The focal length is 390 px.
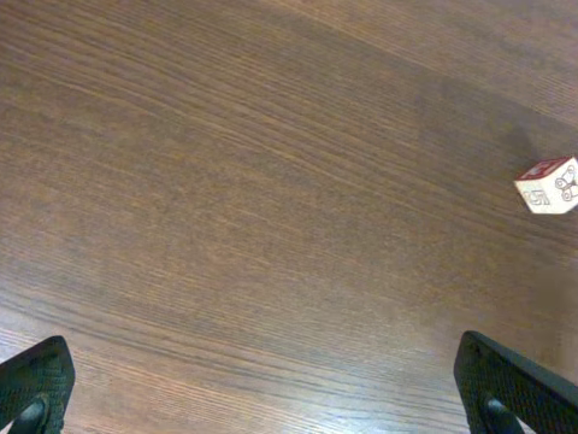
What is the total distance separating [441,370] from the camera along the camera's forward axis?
0.313 m

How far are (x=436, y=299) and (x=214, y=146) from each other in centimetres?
20.6

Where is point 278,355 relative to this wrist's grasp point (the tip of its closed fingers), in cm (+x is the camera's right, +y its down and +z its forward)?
(-0.2, 6.9, 19.7)

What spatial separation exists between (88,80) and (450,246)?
0.966ft

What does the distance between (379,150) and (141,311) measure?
0.695 ft

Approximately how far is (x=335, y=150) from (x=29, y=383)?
0.249 m

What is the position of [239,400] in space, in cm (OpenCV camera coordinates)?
(-3.8, 13.7, 28.8)

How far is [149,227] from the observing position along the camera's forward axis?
10.78 inches

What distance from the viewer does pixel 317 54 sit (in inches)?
11.39

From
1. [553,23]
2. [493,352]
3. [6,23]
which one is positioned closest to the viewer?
[493,352]

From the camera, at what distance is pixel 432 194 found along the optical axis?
30.7 centimetres

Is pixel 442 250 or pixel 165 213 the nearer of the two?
pixel 165 213

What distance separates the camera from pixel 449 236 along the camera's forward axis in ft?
1.017

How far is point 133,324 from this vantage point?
0.274 meters

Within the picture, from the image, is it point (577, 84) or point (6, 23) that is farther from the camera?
point (577, 84)

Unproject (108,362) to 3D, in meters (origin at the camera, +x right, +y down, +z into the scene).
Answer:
(-0.129, 0.104, 0.272)

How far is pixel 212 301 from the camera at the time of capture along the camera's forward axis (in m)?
0.283

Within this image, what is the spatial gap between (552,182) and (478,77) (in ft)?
0.313

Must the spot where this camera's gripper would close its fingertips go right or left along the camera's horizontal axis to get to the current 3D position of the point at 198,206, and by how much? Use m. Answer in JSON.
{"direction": "left", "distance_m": 0.059}

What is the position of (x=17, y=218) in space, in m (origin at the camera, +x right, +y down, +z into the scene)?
(-0.189, 0.001, 0.259)

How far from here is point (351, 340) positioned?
30.0 centimetres

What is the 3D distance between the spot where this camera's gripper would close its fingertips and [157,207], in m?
0.204

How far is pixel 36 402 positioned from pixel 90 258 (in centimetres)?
20.9

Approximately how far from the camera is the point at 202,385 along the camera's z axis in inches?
11.15

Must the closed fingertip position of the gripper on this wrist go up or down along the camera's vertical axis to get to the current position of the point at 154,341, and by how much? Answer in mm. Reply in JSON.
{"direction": "down", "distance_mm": 56}

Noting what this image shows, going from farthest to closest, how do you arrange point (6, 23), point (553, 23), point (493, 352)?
point (553, 23) → point (6, 23) → point (493, 352)

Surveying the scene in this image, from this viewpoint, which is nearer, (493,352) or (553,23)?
(493,352)
